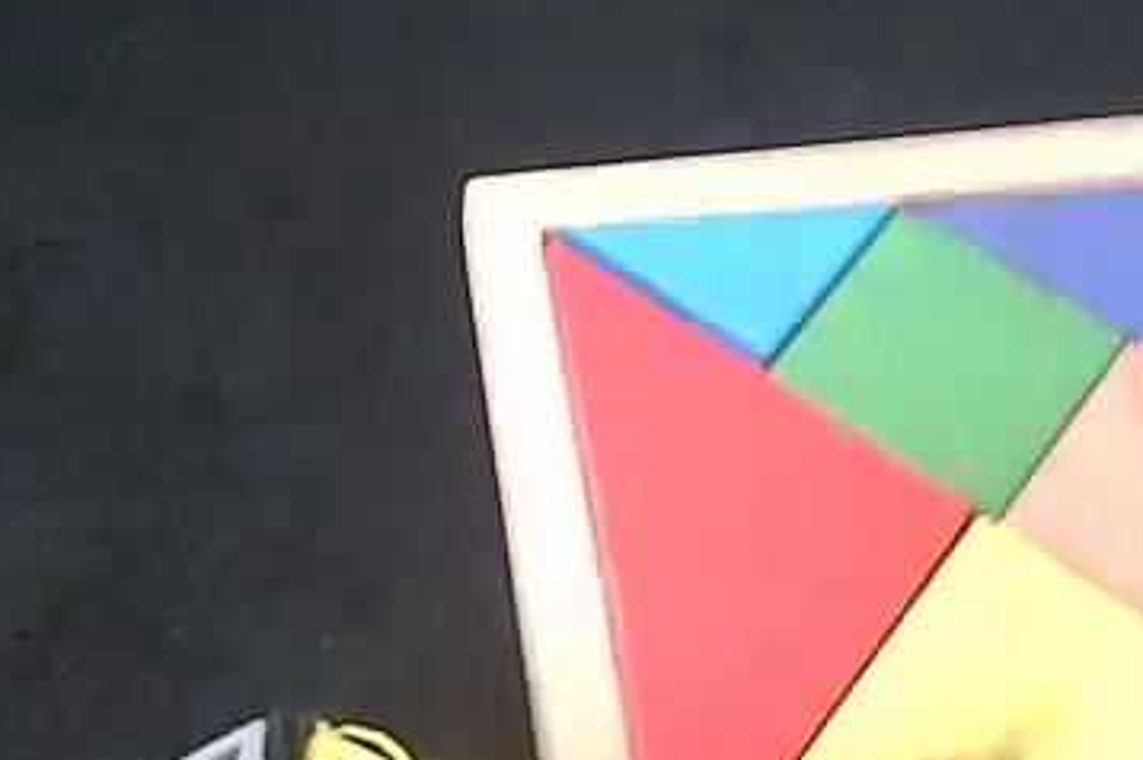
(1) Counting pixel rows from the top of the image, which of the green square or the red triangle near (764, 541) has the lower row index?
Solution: The green square.
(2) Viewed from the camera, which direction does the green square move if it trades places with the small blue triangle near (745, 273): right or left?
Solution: Left.
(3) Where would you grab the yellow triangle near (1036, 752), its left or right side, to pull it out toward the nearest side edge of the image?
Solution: Right.
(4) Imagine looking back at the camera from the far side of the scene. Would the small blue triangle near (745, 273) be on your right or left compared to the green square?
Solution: Right.
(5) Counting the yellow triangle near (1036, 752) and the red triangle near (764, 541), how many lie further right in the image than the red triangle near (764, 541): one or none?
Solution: One.
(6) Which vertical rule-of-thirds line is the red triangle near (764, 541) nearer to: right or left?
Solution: Right.
